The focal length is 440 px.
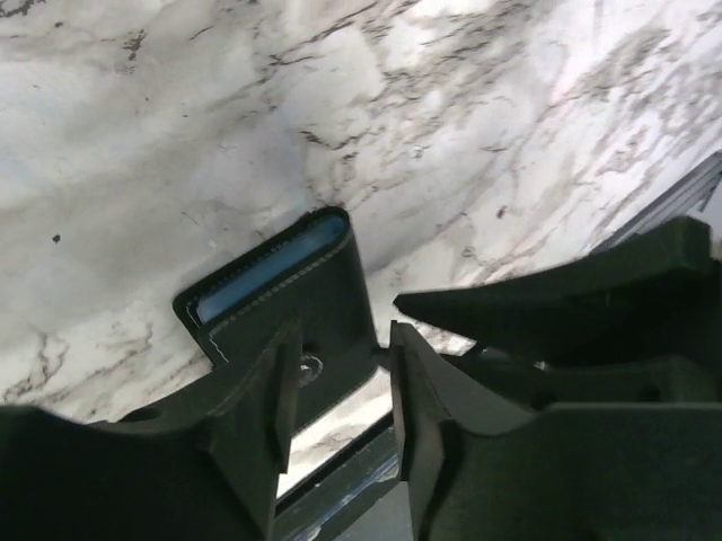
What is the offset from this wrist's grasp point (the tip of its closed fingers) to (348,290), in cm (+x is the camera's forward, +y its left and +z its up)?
(4.0, 0.0, 1.3)

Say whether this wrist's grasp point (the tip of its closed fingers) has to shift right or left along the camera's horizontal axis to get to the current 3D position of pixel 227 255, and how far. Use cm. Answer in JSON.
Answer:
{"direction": "left", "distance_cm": 4.5}

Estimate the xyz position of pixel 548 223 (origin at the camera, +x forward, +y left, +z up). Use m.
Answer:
(0.344, -0.143, 0.041)

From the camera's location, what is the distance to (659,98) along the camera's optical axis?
0.348 m

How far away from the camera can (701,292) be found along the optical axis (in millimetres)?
133

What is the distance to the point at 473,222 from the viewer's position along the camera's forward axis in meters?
0.268

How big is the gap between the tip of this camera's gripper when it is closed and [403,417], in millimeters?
47

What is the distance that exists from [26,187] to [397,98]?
128mm

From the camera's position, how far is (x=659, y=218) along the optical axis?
545 mm

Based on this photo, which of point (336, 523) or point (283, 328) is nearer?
point (283, 328)

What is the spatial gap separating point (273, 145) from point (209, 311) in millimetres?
64

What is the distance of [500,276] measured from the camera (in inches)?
13.31

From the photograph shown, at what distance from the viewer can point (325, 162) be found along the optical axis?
17.2 centimetres

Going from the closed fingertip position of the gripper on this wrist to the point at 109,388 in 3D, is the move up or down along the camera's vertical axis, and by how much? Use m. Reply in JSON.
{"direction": "down", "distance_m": 0.024}

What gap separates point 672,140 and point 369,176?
38.8 cm

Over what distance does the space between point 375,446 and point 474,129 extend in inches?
10.52

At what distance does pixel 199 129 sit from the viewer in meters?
0.134

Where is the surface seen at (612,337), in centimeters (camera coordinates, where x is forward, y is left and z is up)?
(16.8, -9.4, -2.4)

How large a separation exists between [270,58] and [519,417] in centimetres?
12.4

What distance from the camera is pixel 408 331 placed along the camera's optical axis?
12.9cm

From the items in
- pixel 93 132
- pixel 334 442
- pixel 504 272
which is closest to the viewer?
pixel 93 132

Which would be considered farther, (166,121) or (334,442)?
(334,442)

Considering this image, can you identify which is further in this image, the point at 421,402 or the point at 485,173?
the point at 485,173

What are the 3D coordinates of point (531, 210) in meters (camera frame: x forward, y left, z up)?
(0.310, -0.118, 0.046)

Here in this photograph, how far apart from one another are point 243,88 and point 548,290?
0.418 ft

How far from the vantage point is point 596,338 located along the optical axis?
175mm

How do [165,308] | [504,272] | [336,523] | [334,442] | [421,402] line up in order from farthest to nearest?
[336,523], [504,272], [334,442], [165,308], [421,402]
